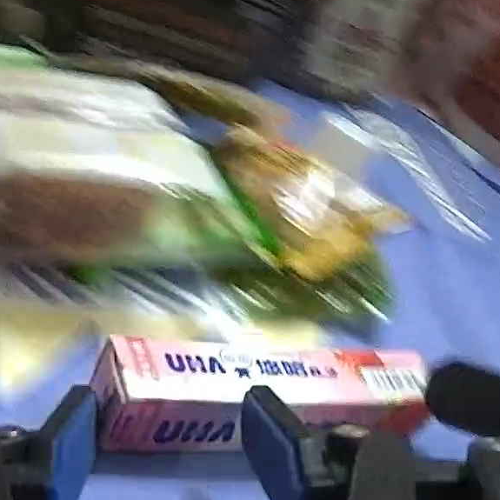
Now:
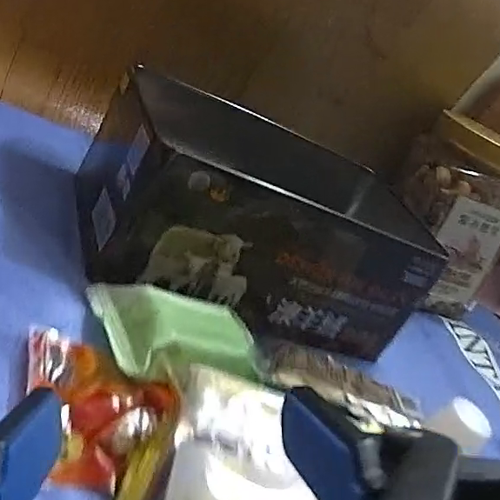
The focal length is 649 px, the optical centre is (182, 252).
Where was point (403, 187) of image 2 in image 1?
out of view
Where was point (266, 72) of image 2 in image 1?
out of view
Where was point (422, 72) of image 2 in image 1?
out of view
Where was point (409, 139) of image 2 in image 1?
out of view
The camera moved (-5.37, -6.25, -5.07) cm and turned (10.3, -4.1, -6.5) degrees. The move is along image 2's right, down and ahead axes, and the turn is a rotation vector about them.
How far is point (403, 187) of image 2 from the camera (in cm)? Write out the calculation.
Same point in image 1: out of view, so can't triangulate
Depth: about 51.3 cm
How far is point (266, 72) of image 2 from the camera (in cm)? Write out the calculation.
Same point in image 1: out of view, so can't triangulate
Depth: about 47.9 cm
